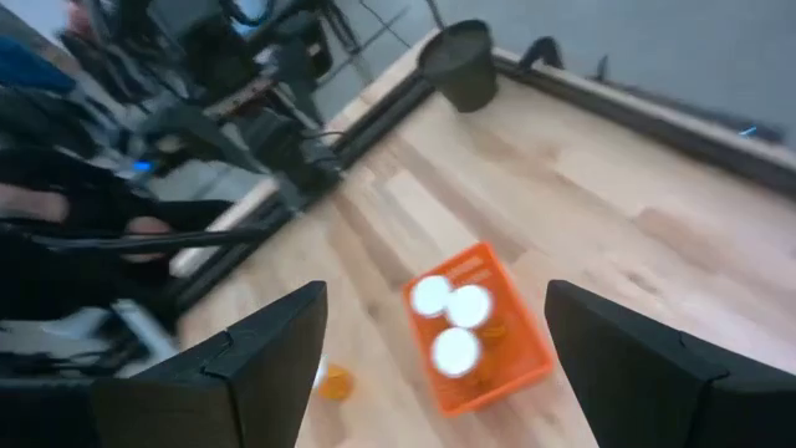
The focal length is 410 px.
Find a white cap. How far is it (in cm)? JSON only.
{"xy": [457, 346], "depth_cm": 38.1}
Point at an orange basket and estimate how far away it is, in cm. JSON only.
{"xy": [520, 356], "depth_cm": 41.1}
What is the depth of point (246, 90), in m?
0.36
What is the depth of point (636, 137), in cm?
48.3
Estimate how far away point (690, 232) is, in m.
0.40
